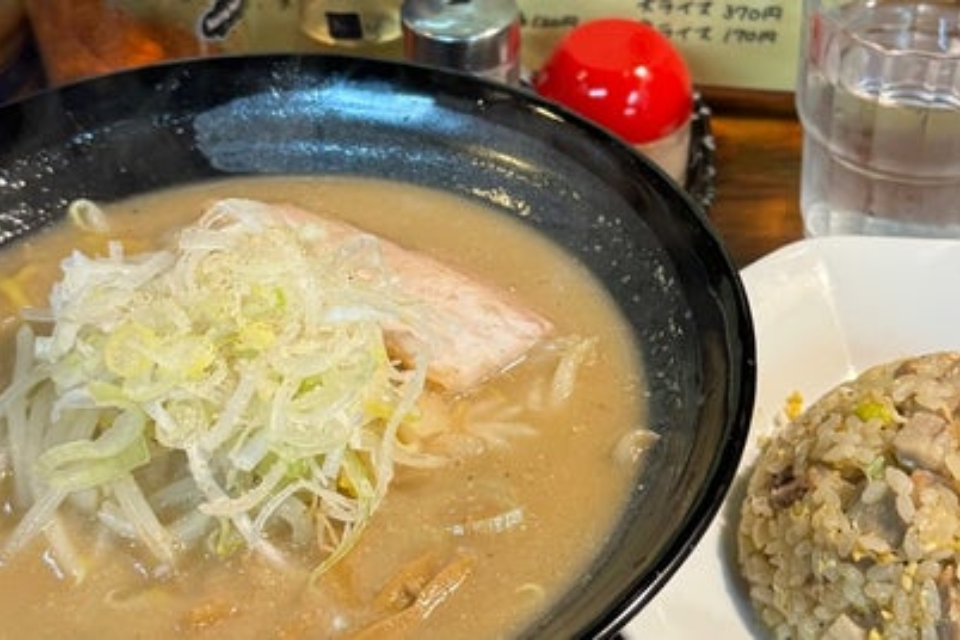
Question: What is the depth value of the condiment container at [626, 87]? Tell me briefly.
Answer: About 76.3cm from the camera.

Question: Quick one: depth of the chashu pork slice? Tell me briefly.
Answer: Somewhere near 62.9cm.

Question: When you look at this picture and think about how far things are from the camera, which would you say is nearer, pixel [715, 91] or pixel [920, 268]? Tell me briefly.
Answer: It looks like pixel [920, 268] is nearer.

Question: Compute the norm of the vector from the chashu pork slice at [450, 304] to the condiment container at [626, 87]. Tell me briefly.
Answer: The distance is about 16.0cm.

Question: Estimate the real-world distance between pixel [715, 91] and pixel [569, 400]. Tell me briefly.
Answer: Straight line: 25.1cm.

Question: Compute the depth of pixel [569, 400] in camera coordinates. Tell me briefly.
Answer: 61.6cm.

